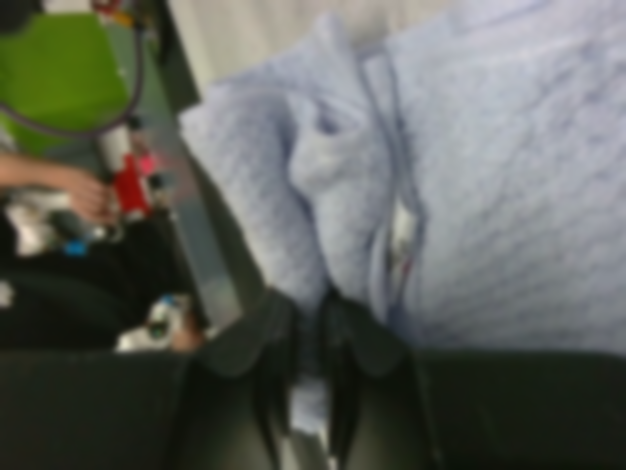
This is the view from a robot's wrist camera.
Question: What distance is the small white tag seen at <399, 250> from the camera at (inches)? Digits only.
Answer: 4.0

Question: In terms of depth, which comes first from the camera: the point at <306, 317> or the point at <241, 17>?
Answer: point at <306, 317>

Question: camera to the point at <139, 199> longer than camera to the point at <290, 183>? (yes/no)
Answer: Yes

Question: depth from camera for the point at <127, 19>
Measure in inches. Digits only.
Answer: 14.1

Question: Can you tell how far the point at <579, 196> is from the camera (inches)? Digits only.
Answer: 2.5

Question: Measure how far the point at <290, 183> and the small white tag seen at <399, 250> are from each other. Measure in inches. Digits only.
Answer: 1.4

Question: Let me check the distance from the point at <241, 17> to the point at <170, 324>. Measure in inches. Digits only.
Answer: 33.0

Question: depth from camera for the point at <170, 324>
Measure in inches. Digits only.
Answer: 35.0

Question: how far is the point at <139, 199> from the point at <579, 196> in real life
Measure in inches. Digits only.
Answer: 41.2

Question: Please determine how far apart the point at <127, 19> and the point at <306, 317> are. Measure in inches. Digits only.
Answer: 14.7

